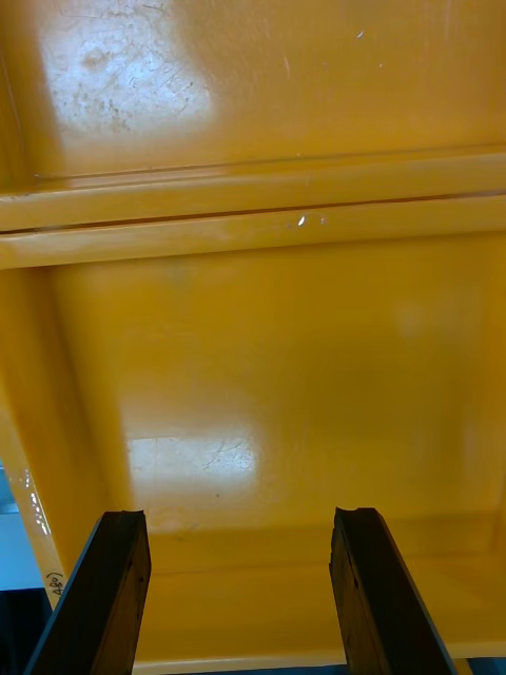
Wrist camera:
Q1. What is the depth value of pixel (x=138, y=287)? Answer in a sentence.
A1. The camera's distance to pixel (x=138, y=287) comes out to 25.3 centimetres.

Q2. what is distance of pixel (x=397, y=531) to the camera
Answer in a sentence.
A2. The camera is separated from pixel (x=397, y=531) by 32.3 centimetres.

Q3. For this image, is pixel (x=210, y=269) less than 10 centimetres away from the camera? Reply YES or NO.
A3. NO

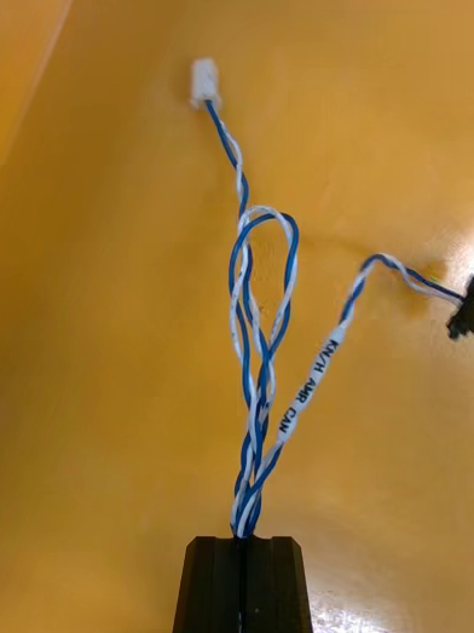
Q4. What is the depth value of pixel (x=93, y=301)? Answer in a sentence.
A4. The camera's distance to pixel (x=93, y=301) comes out to 10.9 centimetres.

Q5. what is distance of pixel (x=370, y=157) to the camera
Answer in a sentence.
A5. The camera is separated from pixel (x=370, y=157) by 10.3 centimetres.

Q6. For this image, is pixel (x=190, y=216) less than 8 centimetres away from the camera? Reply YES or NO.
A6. NO

